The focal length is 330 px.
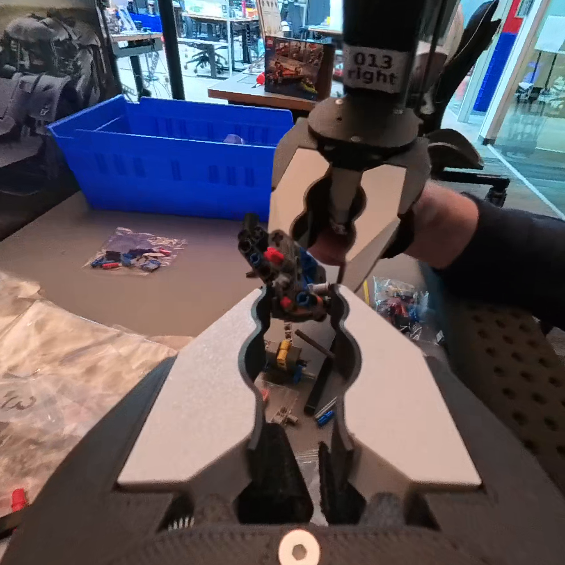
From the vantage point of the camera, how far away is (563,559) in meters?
0.044

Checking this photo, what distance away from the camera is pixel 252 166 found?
0.436m

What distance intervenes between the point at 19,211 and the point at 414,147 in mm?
466

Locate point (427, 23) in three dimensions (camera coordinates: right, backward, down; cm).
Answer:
(60.0, -145.1, -103.0)

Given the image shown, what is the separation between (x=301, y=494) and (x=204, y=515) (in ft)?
0.558

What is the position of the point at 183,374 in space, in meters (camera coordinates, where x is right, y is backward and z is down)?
(-0.026, -0.086, 0.025)

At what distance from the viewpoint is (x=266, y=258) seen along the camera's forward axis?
0.149 m

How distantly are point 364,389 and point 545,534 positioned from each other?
0.137 feet

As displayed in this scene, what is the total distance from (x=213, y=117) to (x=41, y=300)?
42.0cm

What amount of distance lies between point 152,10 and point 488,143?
4051mm

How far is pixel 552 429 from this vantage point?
215mm

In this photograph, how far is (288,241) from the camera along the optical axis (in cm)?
14.6

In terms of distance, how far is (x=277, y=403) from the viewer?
24.8 centimetres

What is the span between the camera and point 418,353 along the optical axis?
9.0 centimetres

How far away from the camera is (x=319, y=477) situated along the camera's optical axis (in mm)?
202

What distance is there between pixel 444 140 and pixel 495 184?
0.338 ft

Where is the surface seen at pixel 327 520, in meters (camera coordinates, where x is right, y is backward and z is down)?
(0.028, -0.182, 0.145)

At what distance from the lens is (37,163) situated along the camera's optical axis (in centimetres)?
47.0
